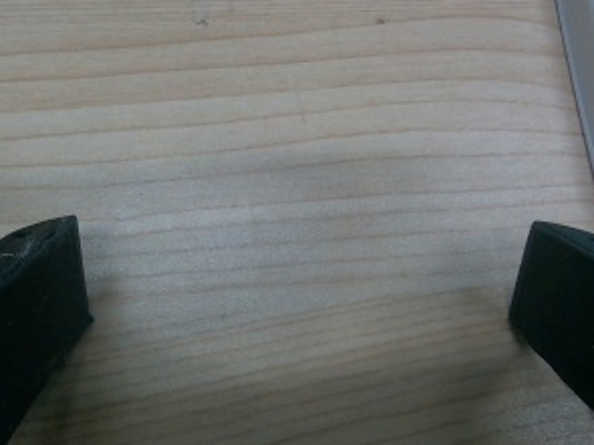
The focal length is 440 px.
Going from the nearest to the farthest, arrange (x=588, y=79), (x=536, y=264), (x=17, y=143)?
(x=536, y=264) → (x=17, y=143) → (x=588, y=79)

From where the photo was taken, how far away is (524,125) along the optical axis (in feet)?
0.404

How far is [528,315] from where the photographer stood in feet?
0.286

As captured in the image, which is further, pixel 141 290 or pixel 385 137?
pixel 385 137

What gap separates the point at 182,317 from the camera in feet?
0.305

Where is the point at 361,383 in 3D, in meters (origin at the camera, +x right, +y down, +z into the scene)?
(0.013, 0.033, 0.091)

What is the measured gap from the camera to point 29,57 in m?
0.118

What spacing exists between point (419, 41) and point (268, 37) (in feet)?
0.148

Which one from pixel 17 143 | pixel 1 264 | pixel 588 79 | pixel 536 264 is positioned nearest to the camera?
pixel 1 264

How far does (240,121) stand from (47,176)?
0.168 ft

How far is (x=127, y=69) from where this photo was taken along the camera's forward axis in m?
0.119

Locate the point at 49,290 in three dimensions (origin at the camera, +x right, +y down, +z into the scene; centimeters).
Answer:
(-4.1, 1.1, 6.8)

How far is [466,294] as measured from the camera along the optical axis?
0.101 meters

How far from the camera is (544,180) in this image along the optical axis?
116mm

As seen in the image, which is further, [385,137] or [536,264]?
[385,137]

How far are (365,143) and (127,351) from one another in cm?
7.6

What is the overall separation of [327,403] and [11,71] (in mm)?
121

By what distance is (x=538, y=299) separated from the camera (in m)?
0.083

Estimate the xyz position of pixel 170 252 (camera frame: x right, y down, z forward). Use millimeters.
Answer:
(-29, 7, 98)

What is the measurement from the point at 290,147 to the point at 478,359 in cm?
6.5

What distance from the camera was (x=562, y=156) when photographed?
120 mm

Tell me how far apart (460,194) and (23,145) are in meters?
0.112
